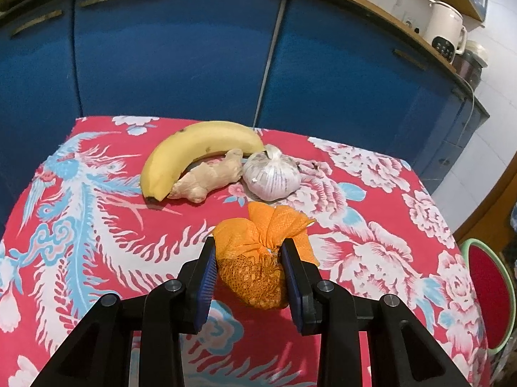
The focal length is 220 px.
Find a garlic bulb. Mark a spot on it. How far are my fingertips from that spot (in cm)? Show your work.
Where the fingertips would meet: at (251, 243), depth ≈ 13.1 cm
Garlic bulb: at (271, 175), depth ≈ 18.8 cm
Forward = object depth - fingertip depth = 18.8 - 13.1 = 5.7 cm
Right of the fingertips ≈ 1.7 cm
Down from the fingertips ≈ -4.4 cm
Straight-line distance = √(forward² + right² + down²) = √(5.7² + 1.7² + (-4.4)²) = 7.4 cm
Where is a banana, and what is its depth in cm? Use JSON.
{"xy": [202, 139], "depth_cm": 21.3}
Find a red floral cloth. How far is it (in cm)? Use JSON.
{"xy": [82, 236], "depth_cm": 13.9}
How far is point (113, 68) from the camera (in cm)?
29.6
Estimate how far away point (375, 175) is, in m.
0.283
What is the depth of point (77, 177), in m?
0.179
